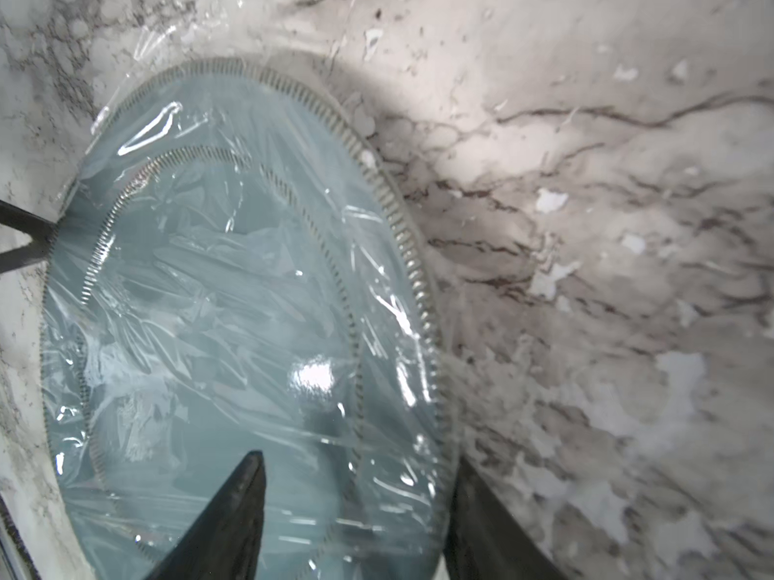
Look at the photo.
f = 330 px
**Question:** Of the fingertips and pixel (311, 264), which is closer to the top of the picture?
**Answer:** pixel (311, 264)

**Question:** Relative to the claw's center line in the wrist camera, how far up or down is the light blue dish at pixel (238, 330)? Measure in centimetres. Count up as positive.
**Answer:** 2

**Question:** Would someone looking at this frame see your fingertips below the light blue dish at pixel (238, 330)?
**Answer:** yes

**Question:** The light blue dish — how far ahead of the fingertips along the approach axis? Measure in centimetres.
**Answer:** 4

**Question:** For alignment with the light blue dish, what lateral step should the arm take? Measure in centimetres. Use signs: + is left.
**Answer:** 4

